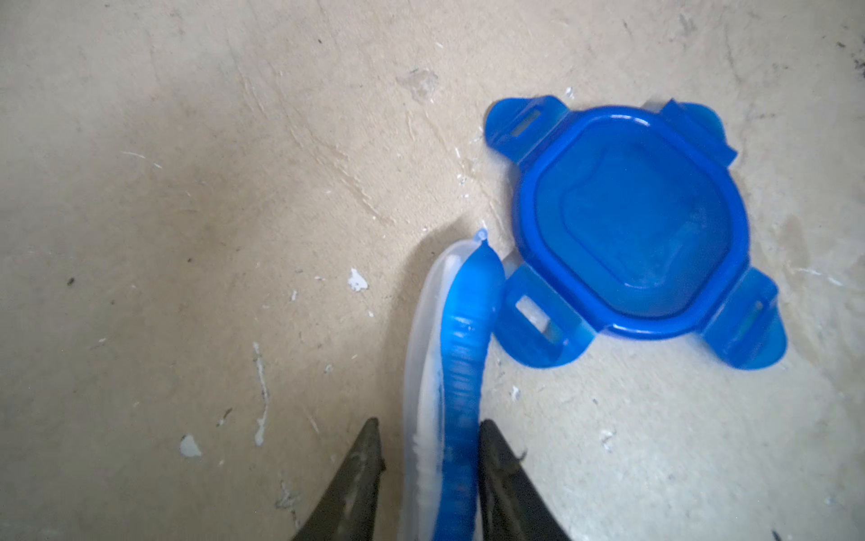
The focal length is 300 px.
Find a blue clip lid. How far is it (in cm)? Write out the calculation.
Location: (632, 220)
Edges: (634, 337), (637, 108)
Size in pixels = √((637 - 634)² + (337 - 108)²) = 229 px
Physical size ≈ 8.4 cm
Distance from the camera = focal length · physical size / size in pixels = 300 · 8.4 / 229 = 11.0 cm
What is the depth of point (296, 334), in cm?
10.6
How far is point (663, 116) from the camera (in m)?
0.12
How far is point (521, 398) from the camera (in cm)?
10.3
